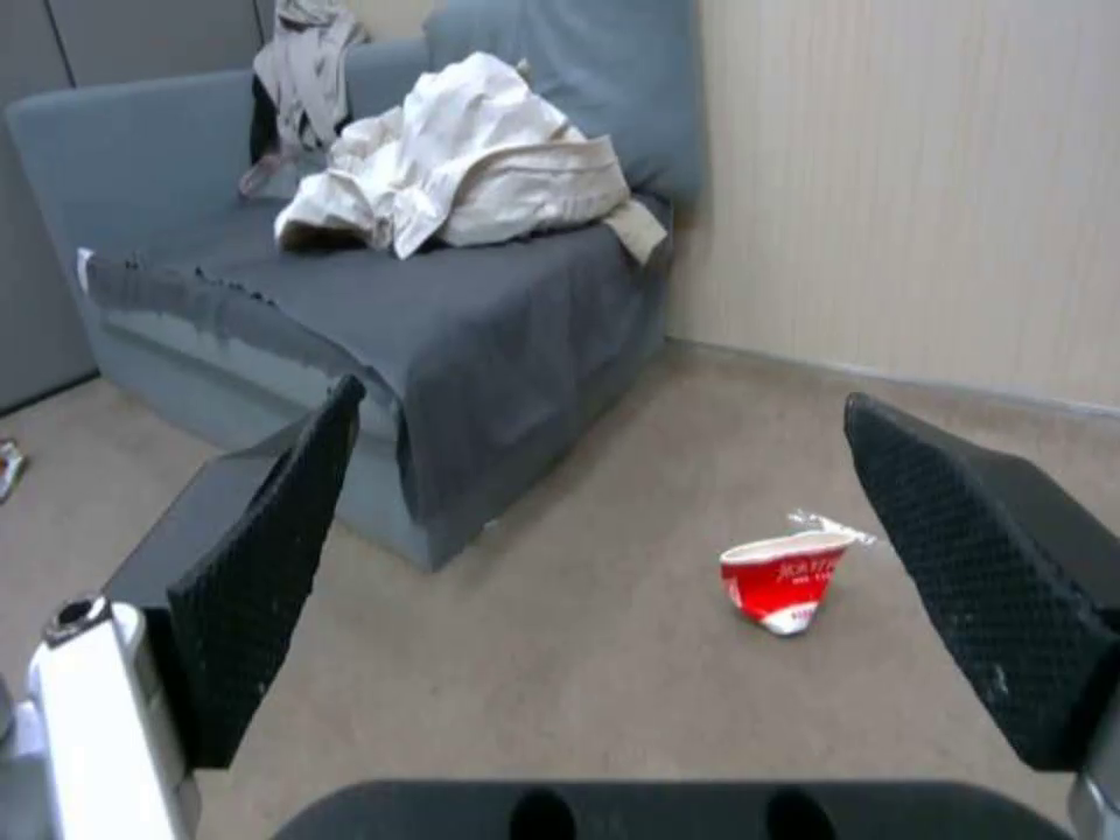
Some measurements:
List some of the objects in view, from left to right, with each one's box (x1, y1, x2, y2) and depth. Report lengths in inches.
1. gray sofa: [7, 40, 671, 570]; 29.8 in
2. dark gray blanket: [89, 203, 668, 522]; 29.7 in
3. white crumpled cloth: [275, 52, 667, 264]; 36.3 in
4. blue-gray cushion: [425, 0, 706, 201]; 41.9 in
5. red crumpled paper cup: [721, 532, 858, 636]; 26.7 in

